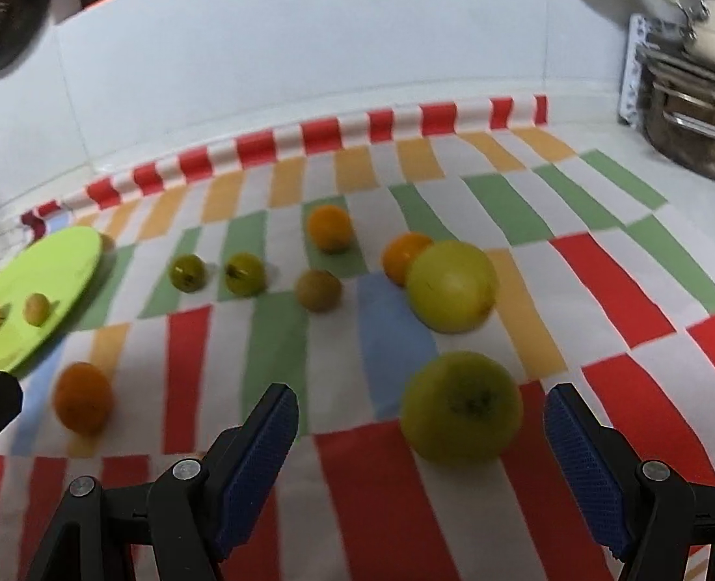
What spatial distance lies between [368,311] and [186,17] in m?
0.371

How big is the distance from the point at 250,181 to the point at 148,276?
0.519ft

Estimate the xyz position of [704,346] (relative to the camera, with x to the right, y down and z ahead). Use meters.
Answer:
(0.205, 0.036, 0.171)

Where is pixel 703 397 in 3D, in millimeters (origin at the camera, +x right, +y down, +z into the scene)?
(182, 61, 150)

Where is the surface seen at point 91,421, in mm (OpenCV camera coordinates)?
(-156, 74, 185)

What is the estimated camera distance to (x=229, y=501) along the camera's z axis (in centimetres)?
7.0

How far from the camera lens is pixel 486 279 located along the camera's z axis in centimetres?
19.6

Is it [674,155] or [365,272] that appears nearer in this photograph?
[365,272]

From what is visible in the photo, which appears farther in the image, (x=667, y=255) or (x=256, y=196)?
(x=256, y=196)

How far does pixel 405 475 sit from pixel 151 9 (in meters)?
0.480

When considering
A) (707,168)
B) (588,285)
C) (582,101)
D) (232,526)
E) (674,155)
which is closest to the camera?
(232,526)

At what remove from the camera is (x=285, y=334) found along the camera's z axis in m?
0.236

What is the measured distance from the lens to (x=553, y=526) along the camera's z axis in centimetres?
12.9

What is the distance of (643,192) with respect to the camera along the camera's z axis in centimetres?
27.9

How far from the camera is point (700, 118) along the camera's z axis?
0.283 m

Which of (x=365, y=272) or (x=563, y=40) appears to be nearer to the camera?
(x=365, y=272)

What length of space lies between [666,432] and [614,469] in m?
0.128

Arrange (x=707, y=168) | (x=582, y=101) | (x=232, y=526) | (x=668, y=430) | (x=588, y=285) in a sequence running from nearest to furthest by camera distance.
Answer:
(x=232, y=526) < (x=668, y=430) < (x=588, y=285) < (x=707, y=168) < (x=582, y=101)

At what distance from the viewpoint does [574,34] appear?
0.379m

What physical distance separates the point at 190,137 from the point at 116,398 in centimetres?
32.1

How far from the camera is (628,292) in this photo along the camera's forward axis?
217 millimetres

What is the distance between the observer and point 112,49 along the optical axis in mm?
331

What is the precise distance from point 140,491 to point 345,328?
169 millimetres
